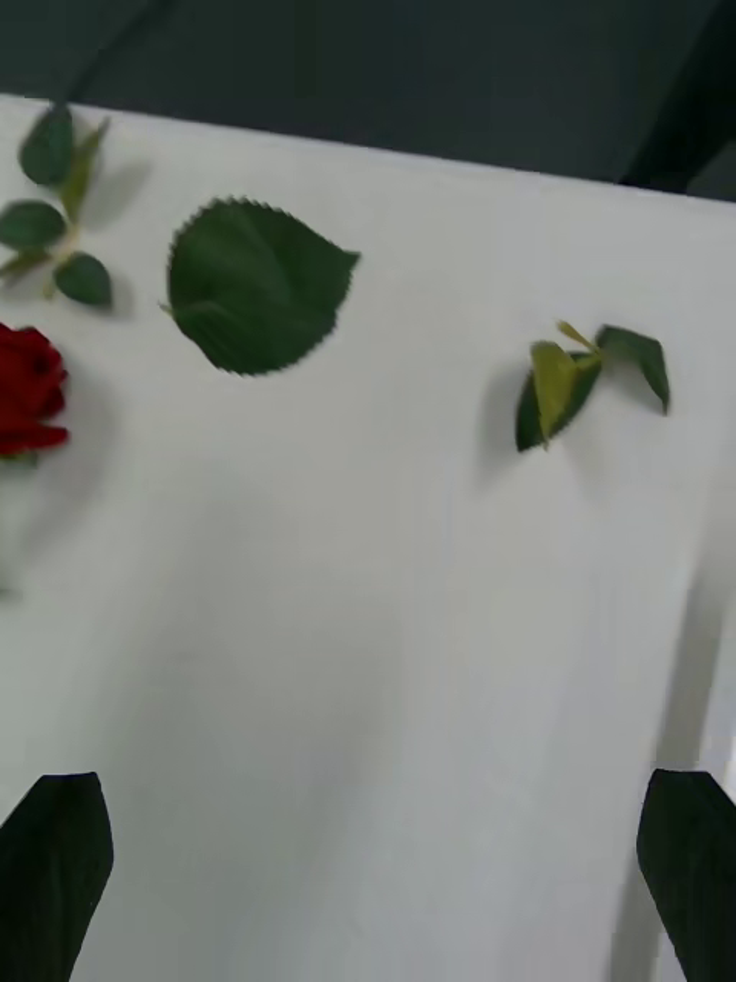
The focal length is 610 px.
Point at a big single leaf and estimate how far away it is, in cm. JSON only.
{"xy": [255, 284], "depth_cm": 31.2}
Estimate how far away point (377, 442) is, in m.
0.311
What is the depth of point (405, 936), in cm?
27.0
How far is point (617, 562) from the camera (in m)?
0.283
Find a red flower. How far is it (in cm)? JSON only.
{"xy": [25, 392], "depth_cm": 30.5}
